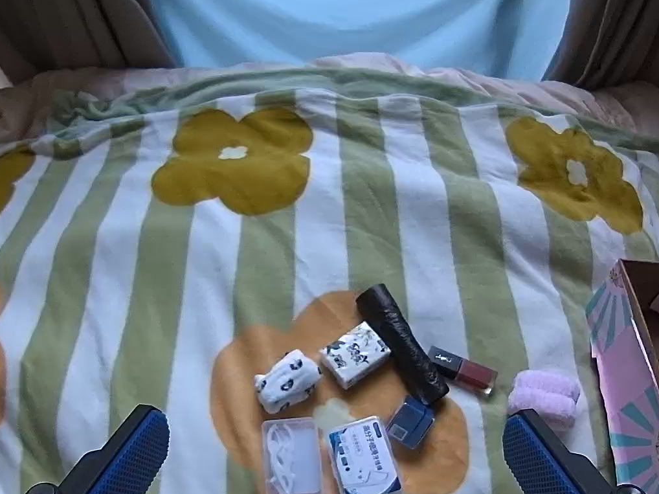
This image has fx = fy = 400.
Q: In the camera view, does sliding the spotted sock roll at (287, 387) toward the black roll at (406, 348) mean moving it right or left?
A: right
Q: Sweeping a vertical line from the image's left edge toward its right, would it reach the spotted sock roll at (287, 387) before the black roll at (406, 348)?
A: yes
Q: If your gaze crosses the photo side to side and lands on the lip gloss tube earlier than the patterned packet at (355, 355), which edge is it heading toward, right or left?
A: left
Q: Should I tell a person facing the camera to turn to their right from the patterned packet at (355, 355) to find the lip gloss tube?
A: no
